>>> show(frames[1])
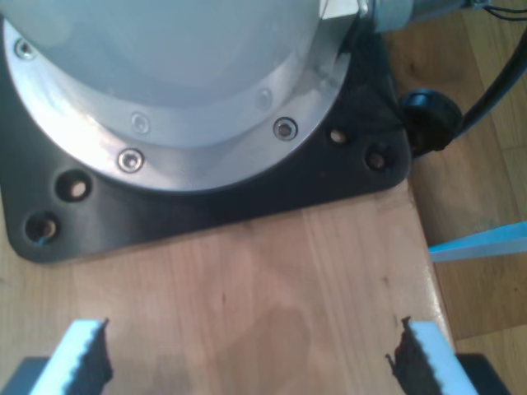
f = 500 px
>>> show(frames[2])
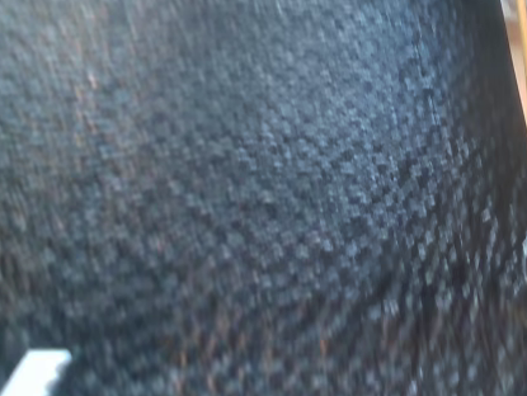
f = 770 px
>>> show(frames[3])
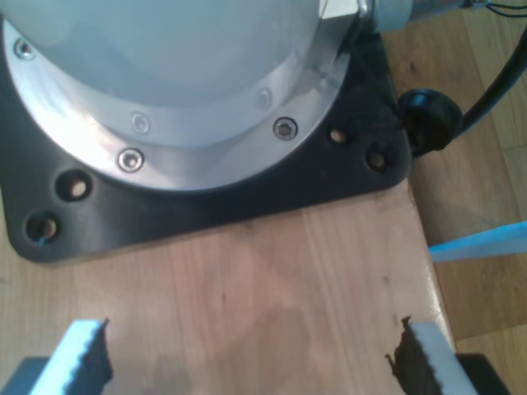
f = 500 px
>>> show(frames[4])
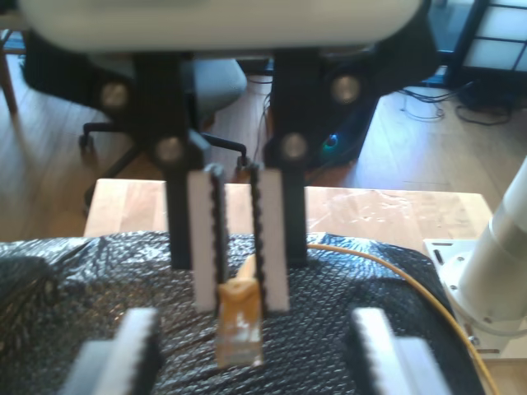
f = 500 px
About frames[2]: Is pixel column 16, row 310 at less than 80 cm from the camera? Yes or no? Yes.
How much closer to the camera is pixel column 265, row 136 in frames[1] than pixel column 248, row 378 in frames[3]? 2.8 cm.
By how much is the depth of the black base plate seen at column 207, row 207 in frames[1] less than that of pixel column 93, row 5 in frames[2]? 22.4 cm.
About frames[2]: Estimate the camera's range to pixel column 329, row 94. 40.0 cm.
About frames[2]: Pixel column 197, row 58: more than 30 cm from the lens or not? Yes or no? Yes.
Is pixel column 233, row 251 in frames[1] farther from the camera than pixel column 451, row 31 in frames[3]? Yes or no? No.
